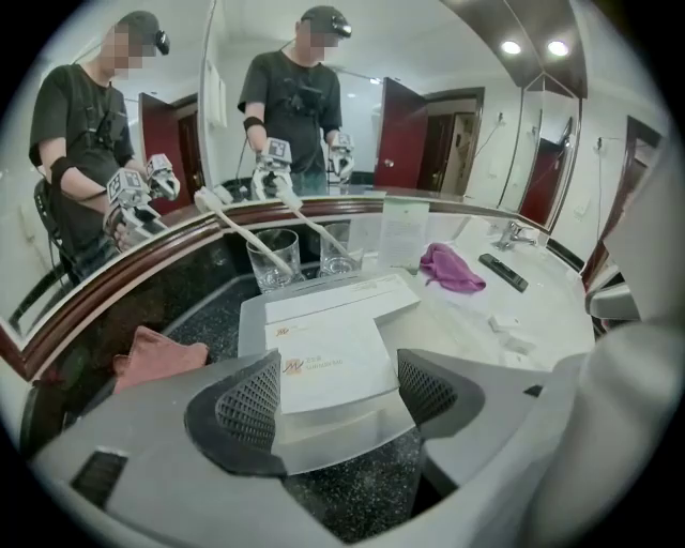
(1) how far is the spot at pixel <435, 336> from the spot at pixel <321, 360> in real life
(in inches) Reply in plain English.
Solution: Straight-line distance, the spot at pixel <321, 360> to the spot at pixel <435, 336>: 4.8 inches.
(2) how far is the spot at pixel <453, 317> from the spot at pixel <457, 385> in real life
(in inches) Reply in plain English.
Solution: Straight-line distance, the spot at pixel <457, 385> to the spot at pixel <453, 317>: 9.8 inches.
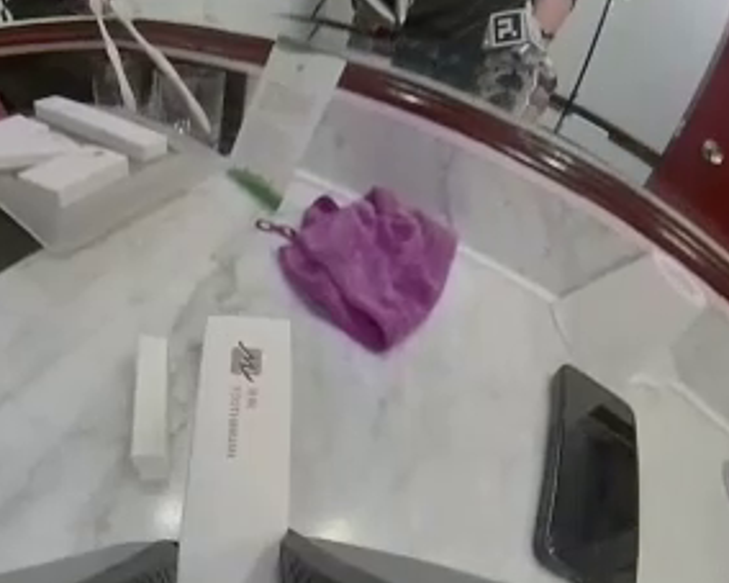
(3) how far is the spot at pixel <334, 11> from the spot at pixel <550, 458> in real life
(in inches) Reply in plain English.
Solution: Straight-line distance, the spot at pixel <550, 458> to the spot at pixel <334, 11>: 74.5 inches.
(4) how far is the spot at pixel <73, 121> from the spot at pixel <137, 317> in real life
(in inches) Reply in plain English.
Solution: Straight-line distance, the spot at pixel <137, 317> to the spot at pixel <73, 121>: 9.6 inches.
